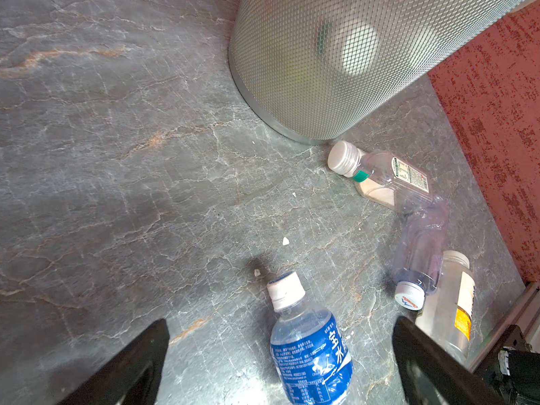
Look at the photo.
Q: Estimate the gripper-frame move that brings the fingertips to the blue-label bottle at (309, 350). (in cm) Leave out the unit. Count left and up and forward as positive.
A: -2.4, -8.8, 4.7
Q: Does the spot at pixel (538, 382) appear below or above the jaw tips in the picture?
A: below
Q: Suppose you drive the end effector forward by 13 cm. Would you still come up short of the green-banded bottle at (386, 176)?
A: yes
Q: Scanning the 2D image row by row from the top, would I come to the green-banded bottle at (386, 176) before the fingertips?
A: yes
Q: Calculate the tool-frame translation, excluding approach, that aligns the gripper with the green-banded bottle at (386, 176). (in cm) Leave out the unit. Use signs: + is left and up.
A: -14.9, -2.3
